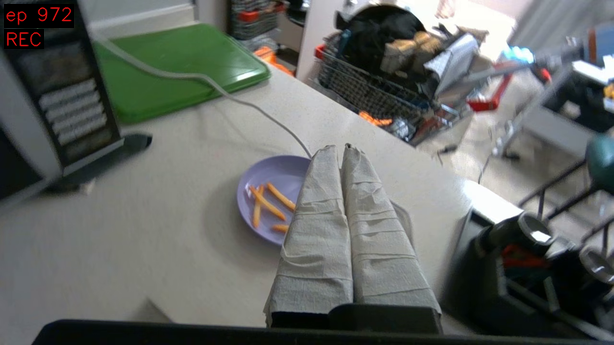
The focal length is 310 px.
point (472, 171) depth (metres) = 2.144
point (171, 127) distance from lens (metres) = 0.614
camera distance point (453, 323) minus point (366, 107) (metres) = -0.795
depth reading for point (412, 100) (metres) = 1.108
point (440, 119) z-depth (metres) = 1.098
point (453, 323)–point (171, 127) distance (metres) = 0.607
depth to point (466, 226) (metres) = 0.595
